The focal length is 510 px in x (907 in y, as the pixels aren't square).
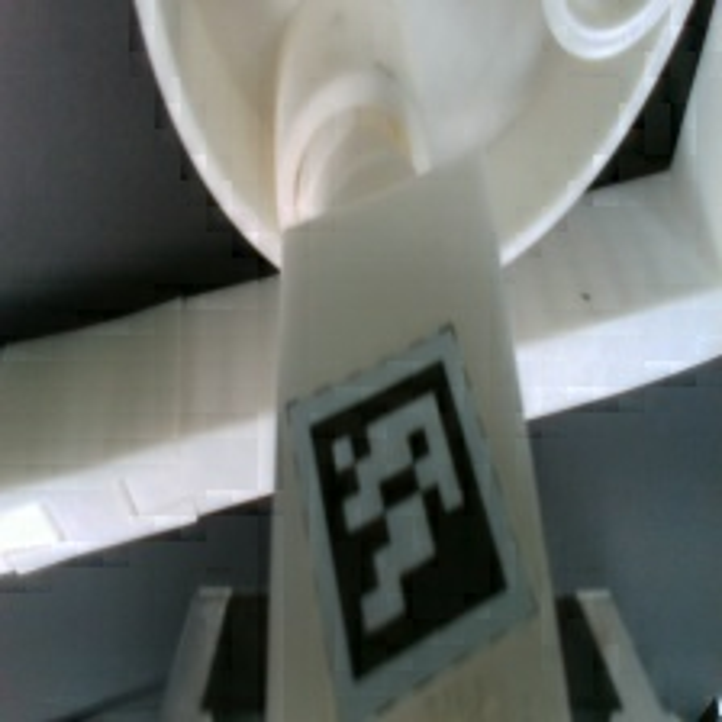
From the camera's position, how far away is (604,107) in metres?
0.12

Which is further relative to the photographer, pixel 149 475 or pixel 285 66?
pixel 149 475

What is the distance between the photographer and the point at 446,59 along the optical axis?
126 mm

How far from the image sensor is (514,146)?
131 millimetres

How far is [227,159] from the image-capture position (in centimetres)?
10.5

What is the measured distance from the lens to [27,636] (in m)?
0.21

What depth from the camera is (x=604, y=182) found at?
157mm

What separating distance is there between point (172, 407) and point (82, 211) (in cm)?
3.7

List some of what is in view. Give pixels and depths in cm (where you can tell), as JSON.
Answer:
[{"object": "seat", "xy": [227, 98], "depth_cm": 10.9}, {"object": "raised socket", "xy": [349, 146]}]

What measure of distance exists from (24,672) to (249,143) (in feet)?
0.66

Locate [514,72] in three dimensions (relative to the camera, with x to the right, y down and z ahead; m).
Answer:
(0.037, -0.040, 0.128)

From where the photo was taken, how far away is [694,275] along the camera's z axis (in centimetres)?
14.3

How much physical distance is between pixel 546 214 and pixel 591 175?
1.1 centimetres

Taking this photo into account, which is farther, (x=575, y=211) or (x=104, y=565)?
(x=104, y=565)

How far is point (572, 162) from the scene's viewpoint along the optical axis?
0.400ft

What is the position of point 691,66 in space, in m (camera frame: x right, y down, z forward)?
(0.092, -0.046, 0.144)

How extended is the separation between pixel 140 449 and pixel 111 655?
134mm

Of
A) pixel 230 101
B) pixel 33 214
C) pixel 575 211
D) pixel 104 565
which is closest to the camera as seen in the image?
pixel 230 101
